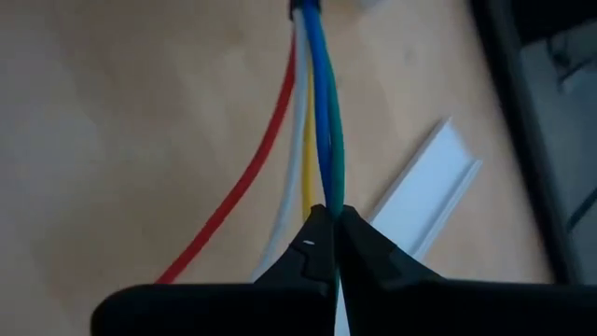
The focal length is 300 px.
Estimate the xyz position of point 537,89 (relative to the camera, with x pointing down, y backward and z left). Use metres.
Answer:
(-0.077, -0.289, -0.228)

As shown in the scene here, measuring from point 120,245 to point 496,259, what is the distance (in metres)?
0.298

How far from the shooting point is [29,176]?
0.416ft

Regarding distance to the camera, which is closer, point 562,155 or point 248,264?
point 248,264

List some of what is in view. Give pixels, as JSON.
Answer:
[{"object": "cables", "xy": [317, 111]}]

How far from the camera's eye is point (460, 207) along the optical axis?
255 millimetres

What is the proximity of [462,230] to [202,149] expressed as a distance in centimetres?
21.9

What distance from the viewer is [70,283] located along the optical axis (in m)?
0.132

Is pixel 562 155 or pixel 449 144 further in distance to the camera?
pixel 562 155

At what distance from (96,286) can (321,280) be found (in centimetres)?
12.8

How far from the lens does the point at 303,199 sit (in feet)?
0.615

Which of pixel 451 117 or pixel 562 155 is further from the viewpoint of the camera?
pixel 562 155

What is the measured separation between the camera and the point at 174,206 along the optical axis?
15.3cm

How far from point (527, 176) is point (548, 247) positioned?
0.260 feet

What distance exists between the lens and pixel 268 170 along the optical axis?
0.584 ft

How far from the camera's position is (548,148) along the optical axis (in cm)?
29.3

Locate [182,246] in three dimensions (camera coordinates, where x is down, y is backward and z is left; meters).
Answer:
(0.040, -0.154, 0.060)

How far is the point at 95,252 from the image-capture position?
13.7cm
